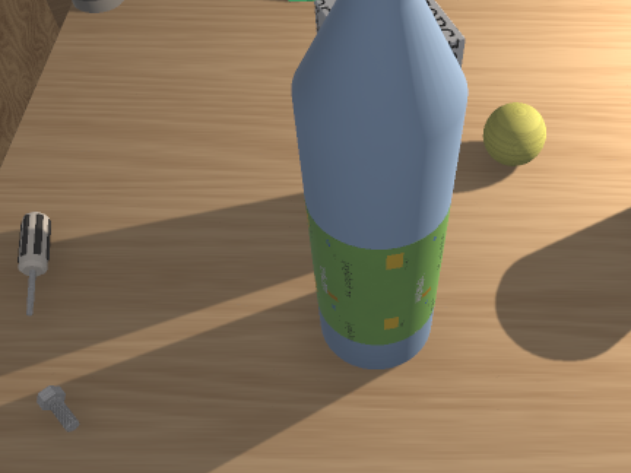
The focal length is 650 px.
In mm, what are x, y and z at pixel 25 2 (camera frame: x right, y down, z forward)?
(-430, -349, 1067)

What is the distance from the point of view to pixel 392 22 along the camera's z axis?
28.0cm

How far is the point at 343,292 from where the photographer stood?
0.413 meters

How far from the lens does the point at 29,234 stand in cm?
56.2

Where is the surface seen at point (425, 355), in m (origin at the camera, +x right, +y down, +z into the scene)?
(0.085, 0.092, 0.492)

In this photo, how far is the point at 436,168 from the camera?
1.067ft

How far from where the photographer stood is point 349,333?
1.486 feet

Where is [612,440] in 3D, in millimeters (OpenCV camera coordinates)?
(213, 146, 440)

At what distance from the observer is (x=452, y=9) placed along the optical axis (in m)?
0.752

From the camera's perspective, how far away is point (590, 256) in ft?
1.760

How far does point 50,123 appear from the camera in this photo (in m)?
0.673

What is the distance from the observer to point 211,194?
60.5 cm
